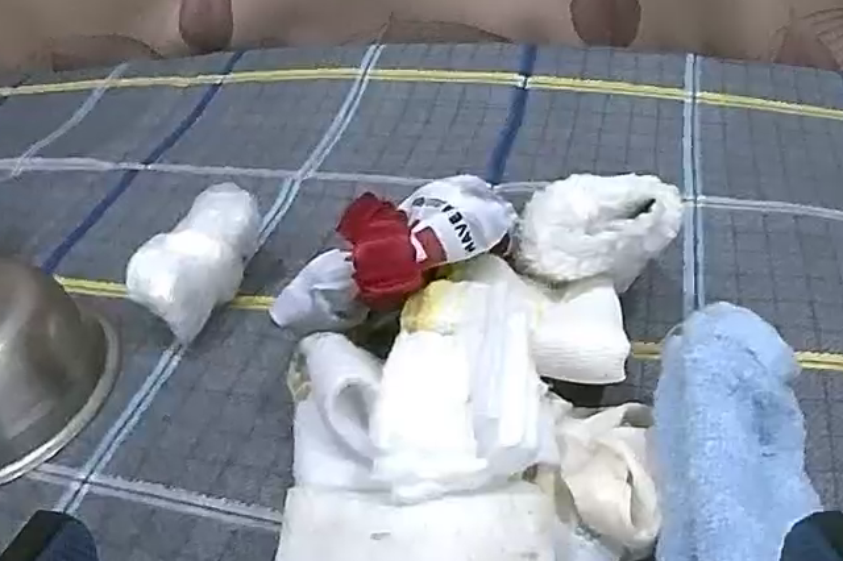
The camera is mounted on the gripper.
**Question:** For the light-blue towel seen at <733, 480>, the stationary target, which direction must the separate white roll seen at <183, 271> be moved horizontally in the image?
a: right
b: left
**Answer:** a

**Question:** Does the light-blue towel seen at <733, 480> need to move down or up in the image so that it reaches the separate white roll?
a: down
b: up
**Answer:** b

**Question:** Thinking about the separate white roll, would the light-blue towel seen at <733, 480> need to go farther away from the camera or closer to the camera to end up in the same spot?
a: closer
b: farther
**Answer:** b

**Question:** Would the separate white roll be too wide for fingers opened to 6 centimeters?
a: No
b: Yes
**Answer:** a

